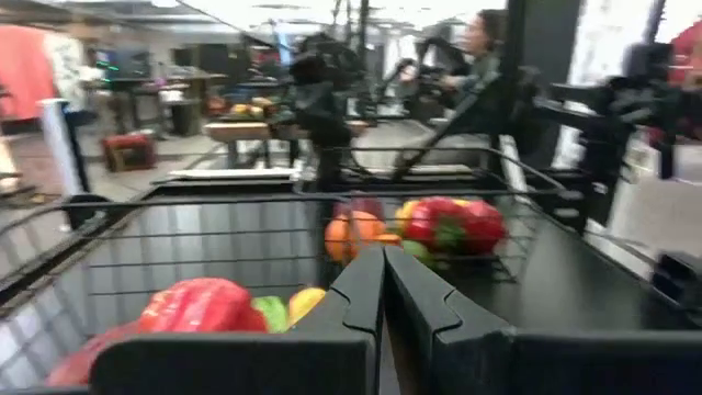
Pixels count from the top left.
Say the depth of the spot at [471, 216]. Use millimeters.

451 mm.

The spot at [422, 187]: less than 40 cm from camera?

No.

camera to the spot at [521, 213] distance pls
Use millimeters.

620 mm.

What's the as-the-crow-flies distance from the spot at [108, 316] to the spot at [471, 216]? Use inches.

16.7 in.

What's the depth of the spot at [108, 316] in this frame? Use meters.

0.363 m.

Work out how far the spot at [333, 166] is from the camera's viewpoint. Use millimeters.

746 mm.

